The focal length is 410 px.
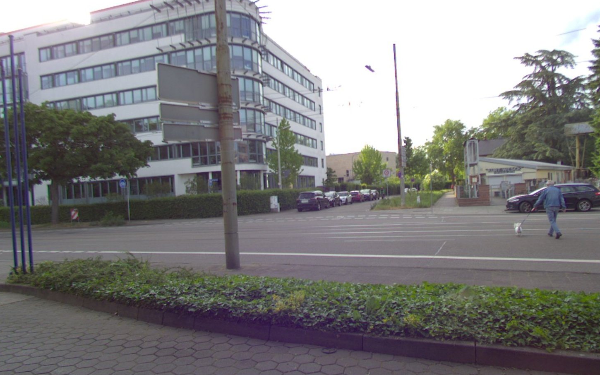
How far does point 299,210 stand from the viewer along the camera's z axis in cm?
3458

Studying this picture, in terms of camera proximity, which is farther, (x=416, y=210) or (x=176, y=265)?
(x=416, y=210)

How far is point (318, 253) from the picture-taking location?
11.7 meters

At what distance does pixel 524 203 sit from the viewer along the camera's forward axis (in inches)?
895

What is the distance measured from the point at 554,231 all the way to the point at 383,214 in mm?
15849

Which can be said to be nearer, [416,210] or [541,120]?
[416,210]

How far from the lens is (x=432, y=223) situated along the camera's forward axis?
1877 cm

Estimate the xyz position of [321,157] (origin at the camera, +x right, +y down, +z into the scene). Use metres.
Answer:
(3.90, -5.17, 73.16)

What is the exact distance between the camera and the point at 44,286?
23.2ft

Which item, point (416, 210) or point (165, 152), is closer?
point (416, 210)

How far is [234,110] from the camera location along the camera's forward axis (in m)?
9.89

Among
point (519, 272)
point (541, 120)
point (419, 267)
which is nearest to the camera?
point (519, 272)

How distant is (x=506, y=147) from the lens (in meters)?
74.2

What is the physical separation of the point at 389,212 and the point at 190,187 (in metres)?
23.3

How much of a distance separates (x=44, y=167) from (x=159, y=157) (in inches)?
546

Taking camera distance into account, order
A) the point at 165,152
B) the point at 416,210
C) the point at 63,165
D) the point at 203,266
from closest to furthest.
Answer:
the point at 203,266 → the point at 416,210 → the point at 63,165 → the point at 165,152

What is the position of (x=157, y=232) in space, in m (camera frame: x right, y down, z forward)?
(-8.00, 2.47, 23.53)

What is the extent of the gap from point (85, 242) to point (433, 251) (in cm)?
1601

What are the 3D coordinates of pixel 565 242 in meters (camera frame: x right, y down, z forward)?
(7.03, 1.42, 10.67)

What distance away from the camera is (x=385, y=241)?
43.4 feet

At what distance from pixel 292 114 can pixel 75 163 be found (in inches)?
1396

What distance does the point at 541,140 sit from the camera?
66915mm

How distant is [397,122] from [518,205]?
34.6 ft
